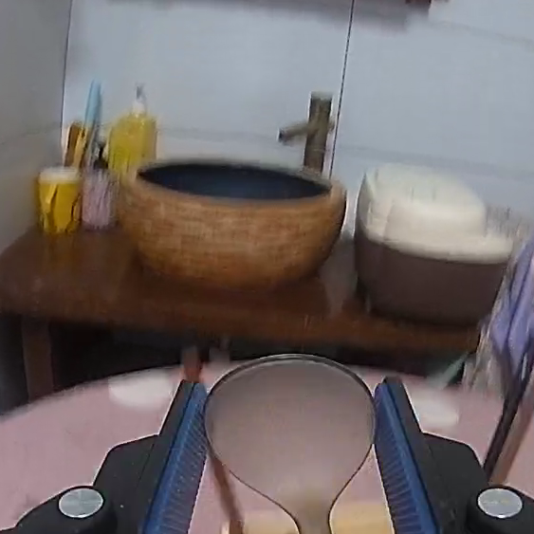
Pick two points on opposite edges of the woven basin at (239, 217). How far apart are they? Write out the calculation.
Physical span ≈ 36.9 cm
Edges: (112, 214), (341, 231)
Span in the image = √((341 - 112)² + (231 - 214)²) = 230 px
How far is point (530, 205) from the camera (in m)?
1.295
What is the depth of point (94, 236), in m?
1.043
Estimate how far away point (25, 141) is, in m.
0.973
